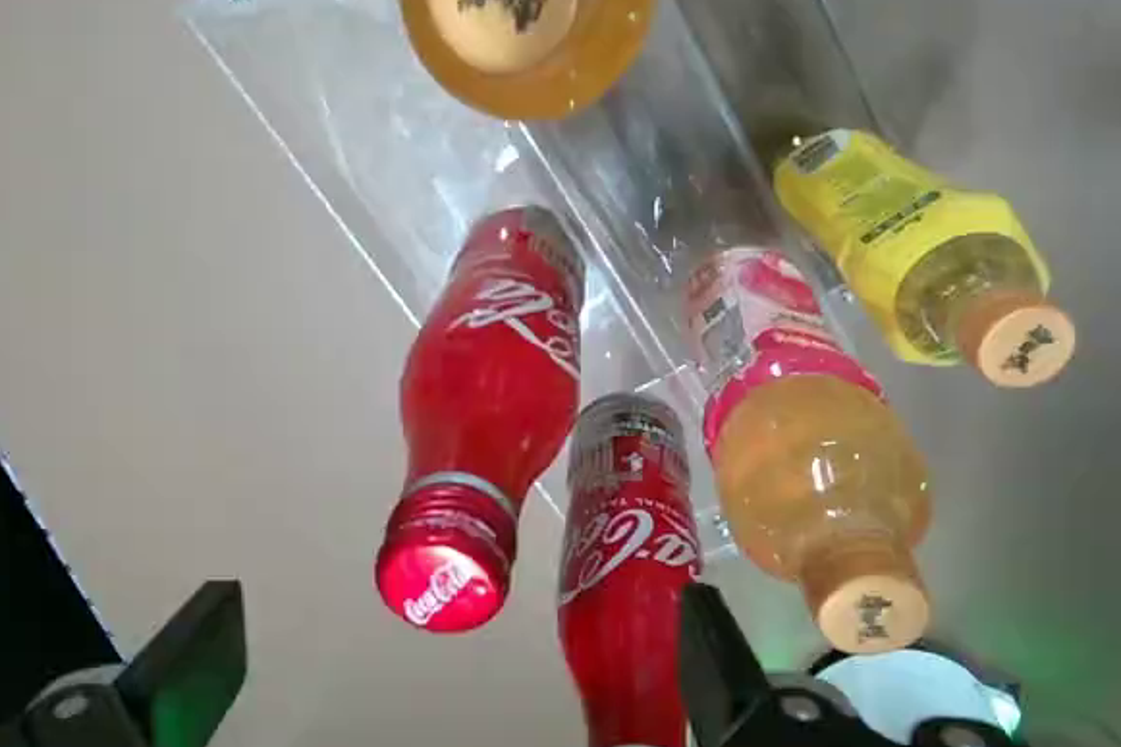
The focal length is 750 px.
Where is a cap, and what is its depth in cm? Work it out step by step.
Location: (1011, 332)
Endpoints: (973, 300), (1056, 372)
Size in pixels = sqrt((1056 - 973)**2 + (372 - 300)**2) = 110 px
Real size ~ 3.3 cm
Depth = focal length * real size / size in pixels = 750 * 3.3 / 110 = 22.5 cm
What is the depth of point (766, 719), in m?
0.094
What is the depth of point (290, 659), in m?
0.677
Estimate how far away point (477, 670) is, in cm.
65.4
